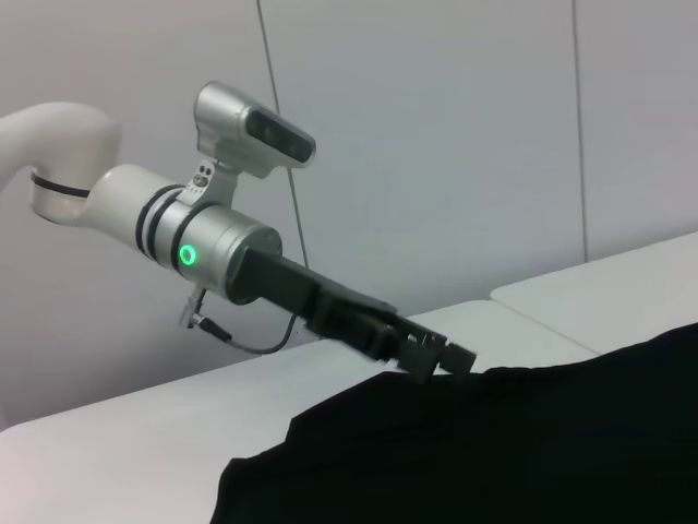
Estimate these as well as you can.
Query: What's the front-to-back distance from the surface at <283, 442> to the pale wall at pixel <436, 131>, relative to the camera (meters)? Leave out the unit.
Result: 0.254
Query: Could you figure out which of the surface at <484, 74> and the cloth at pixel <524, 448> is farther away?
Result: surface at <484, 74>
Query: Please report the distance between the lens and the surface at <166, 241>. Measure in meters. Leave out the unit.
Result: 0.492
Query: In this picture, how far from the camera is the surface at <378, 146> (meters)? Leave out the unit.
Result: 0.825
Query: How far from the camera would you say the surface at <243, 496> is (meters)? Leave out the unit.
Result: 0.504
Query: what is distance of the surface at <251, 64> to the camera
Measure in meters. Leave out the unit.
Result: 0.765
